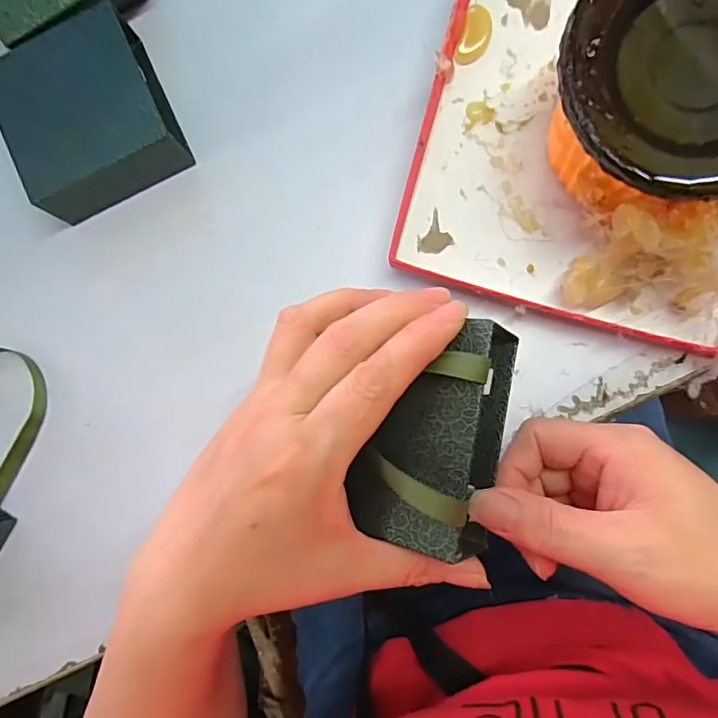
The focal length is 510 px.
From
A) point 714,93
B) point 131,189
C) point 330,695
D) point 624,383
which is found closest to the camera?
point 714,93

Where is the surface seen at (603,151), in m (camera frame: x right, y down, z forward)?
(0.107, -0.090, 0.220)

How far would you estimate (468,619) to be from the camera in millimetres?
346

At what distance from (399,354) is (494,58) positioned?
21.3cm

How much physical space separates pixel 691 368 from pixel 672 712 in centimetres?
17.2

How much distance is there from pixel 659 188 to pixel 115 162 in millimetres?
288

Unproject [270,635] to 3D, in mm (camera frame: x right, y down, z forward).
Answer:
(-98, 309, 560)

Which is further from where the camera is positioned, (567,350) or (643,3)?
(567,350)

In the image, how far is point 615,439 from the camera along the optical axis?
0.198 meters

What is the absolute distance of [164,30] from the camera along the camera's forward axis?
344 millimetres

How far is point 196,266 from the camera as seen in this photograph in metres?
0.342

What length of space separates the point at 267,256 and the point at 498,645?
30.7 cm

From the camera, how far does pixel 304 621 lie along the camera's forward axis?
0.451 meters

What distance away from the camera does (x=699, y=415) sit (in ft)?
2.557

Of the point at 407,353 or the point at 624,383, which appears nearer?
the point at 407,353

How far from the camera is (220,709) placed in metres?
0.256

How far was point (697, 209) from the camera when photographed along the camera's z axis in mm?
233

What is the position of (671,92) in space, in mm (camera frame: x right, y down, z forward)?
(138, -117, 223)

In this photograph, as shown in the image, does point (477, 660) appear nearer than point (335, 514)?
No

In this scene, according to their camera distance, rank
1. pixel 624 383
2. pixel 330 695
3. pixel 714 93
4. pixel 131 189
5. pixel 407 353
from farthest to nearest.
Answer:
pixel 330 695
pixel 131 189
pixel 624 383
pixel 714 93
pixel 407 353

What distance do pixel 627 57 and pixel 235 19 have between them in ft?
0.843

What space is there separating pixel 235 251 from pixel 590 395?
9.55 inches

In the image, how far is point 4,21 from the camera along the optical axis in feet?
1.050
